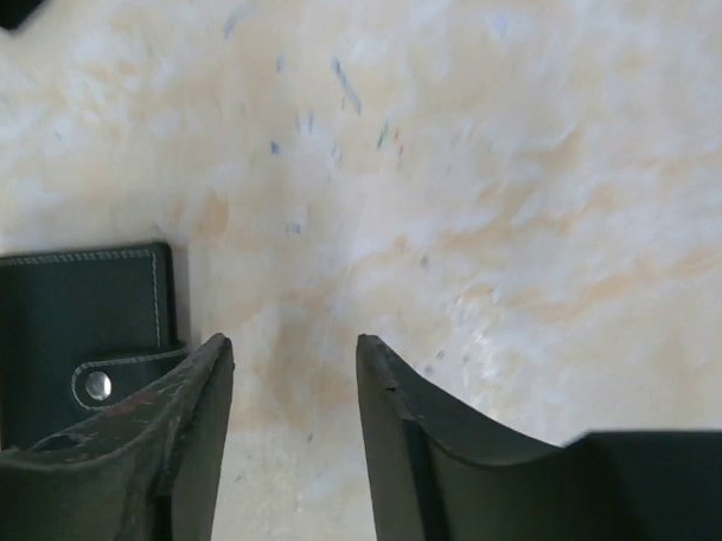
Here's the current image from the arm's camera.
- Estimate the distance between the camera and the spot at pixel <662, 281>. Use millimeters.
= 209
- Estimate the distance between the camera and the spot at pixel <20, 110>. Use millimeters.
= 209
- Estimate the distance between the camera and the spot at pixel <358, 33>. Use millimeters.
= 212
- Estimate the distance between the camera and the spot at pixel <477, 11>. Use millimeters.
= 213
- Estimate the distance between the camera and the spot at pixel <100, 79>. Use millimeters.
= 210
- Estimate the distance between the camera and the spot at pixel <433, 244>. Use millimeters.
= 209
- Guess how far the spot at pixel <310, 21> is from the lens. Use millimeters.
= 212
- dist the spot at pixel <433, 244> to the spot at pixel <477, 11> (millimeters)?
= 97
